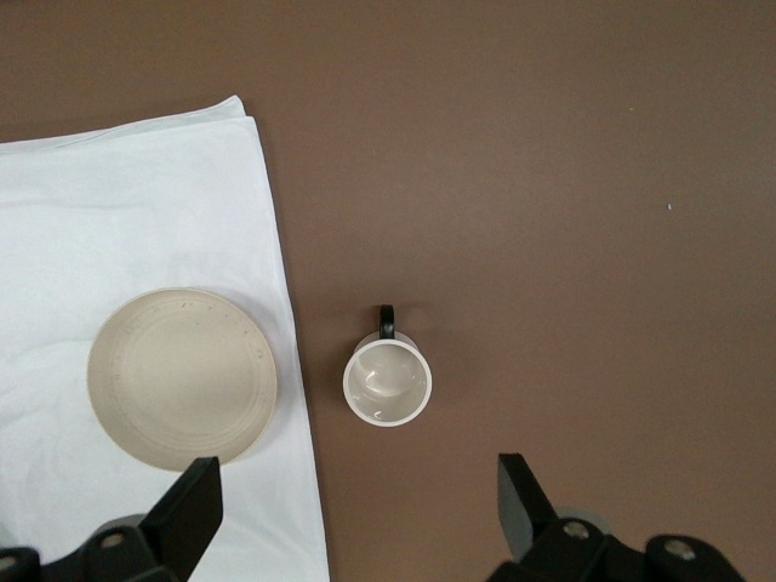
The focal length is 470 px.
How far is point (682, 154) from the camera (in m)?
0.564
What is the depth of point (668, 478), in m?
0.603
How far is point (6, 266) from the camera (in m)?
0.565
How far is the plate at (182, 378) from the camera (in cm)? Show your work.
Real span ≈ 22.4 cm
Edges: (87, 379), (275, 379)
Span in the image = 275 − 87 = 188 px
Depth = focal length × real span / span in the image = 470 × 22.4 / 188 = 56.0 cm
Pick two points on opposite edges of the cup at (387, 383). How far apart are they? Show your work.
Real span ≈ 10.0 cm
Edges: (361, 342), (410, 419)
Span in the image = √((410 − 361)² + (419 − 342)²) = 91 px
